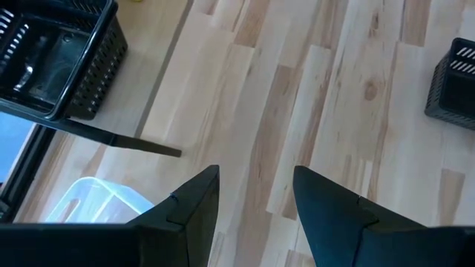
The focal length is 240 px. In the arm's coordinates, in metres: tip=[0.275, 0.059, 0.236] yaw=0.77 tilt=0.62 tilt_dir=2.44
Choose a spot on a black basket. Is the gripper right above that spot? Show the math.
Black basket: pixel (63, 43)
Spot straight below the gripper: (259, 193)
Offset right in the image ≈ -0.217 m
Offset up in the image ≈ 0.160 m
Image right, in the arm's axes = (cos(yaw), sin(yaw)) = (cos(0.77), sin(0.77)) = (0.718, 0.696)
Image up, in the arm's axes = (-sin(yaw), cos(yaw)) = (-0.696, 0.718)
Move = offset right × image right + offset up × image up = -0.217 × (0.718, 0.696) + 0.160 × (-0.696, 0.718) = (-0.267, -0.036) m
Goal = tip + move = (0.275, 0.059) + (-0.267, -0.036) = (0.008, 0.023) m
Distance to move = √((-0.267)² + (-0.036)²) = 0.269 m
Lined up (within 0.02 m)? 0.269 ≥ 0.02, so no
